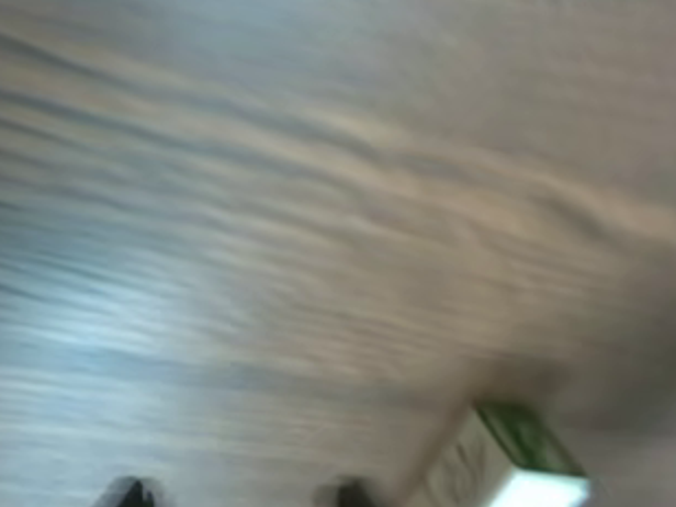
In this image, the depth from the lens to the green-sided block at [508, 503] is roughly 21.0 centimeters.
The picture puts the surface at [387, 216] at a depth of 18.0 centimeters.
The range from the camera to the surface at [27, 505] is 18.9 centimeters.
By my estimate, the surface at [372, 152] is 16.9 centimeters from the camera.
